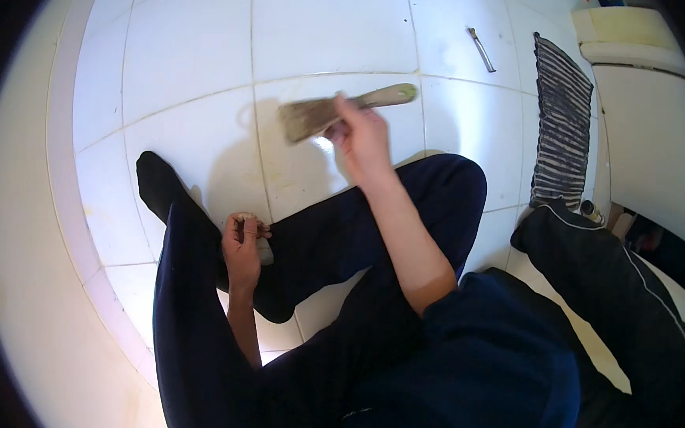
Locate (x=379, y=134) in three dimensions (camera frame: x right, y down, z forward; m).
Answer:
(0.045, -0.098, 0.284)

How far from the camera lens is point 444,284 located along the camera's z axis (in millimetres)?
316

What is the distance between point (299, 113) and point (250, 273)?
0.24 m

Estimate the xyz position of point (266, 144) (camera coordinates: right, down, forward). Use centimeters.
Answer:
(-12.7, -11.6, 37.9)

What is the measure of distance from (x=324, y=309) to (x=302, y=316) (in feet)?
0.18

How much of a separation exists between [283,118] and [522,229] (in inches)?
24.91

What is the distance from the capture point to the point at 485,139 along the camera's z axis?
1.461 ft

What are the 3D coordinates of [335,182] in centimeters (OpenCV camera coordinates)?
(-1.2, -5.4, 41.4)

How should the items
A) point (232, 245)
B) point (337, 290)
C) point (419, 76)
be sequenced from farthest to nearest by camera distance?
point (337, 290)
point (419, 76)
point (232, 245)

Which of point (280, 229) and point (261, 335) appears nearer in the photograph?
point (280, 229)

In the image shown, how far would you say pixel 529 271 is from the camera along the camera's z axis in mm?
490

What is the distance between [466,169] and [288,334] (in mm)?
595

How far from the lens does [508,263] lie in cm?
57.2

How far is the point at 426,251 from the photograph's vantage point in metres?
0.31

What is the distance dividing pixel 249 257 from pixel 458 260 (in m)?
0.34

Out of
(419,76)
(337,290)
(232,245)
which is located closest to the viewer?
(232,245)

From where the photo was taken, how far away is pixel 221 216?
0.40m

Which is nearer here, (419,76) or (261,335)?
(419,76)

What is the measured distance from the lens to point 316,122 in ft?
0.96

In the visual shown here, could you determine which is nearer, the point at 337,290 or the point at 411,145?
the point at 411,145

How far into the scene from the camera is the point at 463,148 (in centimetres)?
44.1

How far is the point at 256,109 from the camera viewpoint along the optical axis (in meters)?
0.35

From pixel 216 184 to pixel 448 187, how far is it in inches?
15.10
